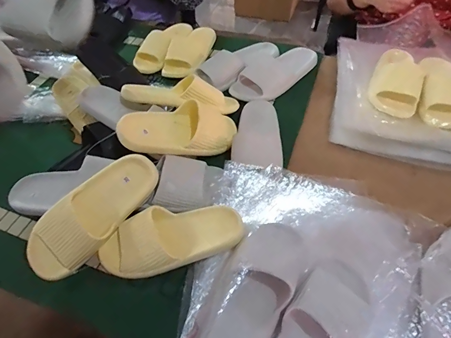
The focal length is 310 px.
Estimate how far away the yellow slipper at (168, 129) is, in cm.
64.0
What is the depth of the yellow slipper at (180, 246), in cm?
54.1
